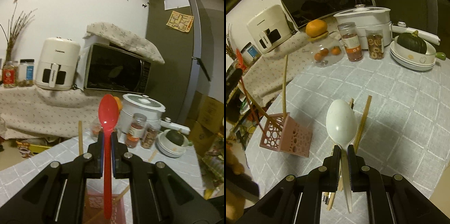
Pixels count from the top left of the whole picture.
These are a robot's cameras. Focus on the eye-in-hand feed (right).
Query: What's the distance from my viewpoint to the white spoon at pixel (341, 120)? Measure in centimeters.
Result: about 12.0 centimeters
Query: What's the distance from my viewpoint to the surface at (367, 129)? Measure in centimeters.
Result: about 22.4 centimeters
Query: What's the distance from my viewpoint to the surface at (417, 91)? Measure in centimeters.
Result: about 22.4 centimeters
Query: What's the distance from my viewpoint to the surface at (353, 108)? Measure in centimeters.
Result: about 26.1 centimeters
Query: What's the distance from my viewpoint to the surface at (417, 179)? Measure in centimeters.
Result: about 13.2 centimeters
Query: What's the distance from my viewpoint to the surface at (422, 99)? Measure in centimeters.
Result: about 20.9 centimeters
